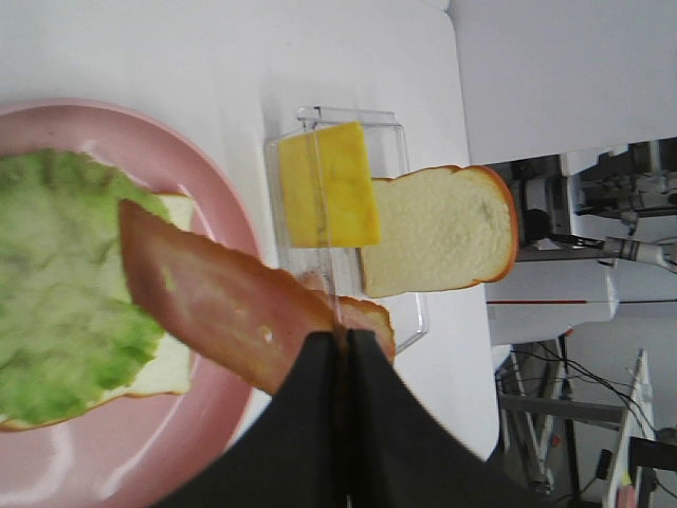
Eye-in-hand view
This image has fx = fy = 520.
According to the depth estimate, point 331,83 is 45.9 centimeters from the camera.
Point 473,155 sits 72.6 centimeters from the camera.
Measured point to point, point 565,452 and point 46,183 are 409.6 centimeters apart.
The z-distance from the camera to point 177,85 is 32.3 centimeters.
